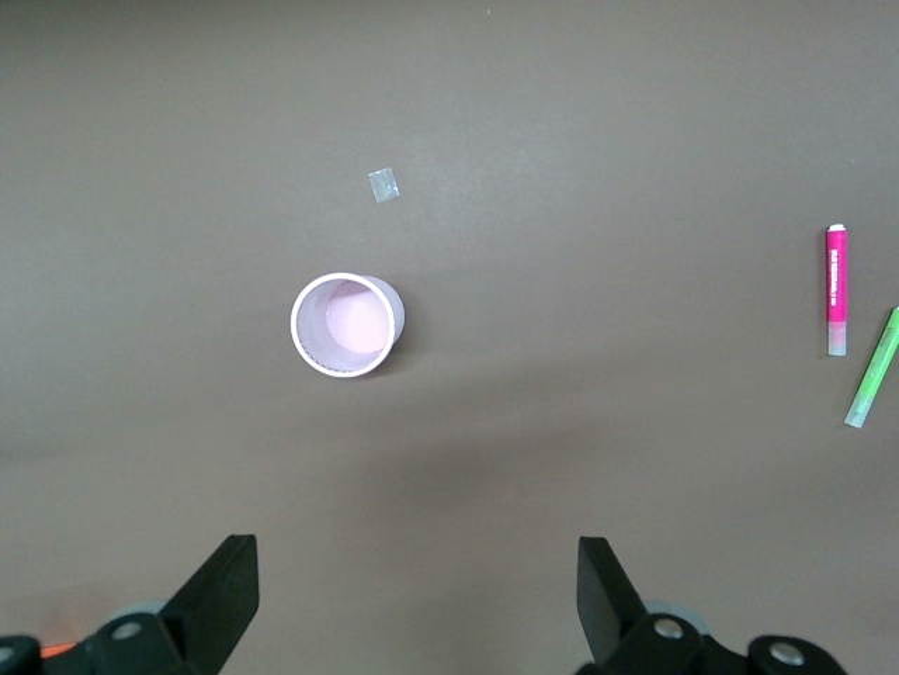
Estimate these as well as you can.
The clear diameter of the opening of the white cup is 82 mm.
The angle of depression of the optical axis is 83°.
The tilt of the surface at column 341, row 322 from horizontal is 2°.
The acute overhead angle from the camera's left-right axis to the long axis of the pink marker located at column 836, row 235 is 83°.
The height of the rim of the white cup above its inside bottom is 91 mm.
